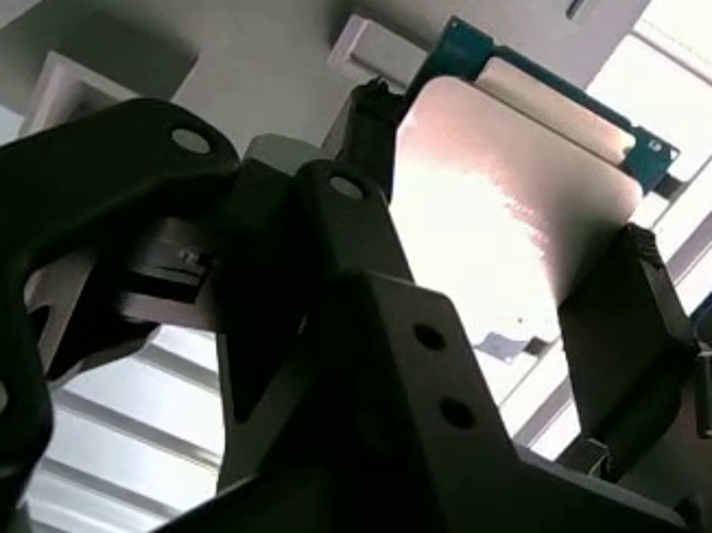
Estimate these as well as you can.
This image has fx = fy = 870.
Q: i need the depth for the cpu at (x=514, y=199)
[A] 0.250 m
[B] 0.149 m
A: B
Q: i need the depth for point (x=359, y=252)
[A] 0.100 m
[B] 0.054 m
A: A
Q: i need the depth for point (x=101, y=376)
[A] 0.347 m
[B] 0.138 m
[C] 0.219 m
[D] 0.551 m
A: A
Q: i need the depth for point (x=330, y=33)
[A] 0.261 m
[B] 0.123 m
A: A
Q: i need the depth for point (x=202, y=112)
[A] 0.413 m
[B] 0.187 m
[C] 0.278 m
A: C
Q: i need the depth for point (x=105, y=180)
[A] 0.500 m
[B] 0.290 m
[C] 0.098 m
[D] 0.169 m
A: C
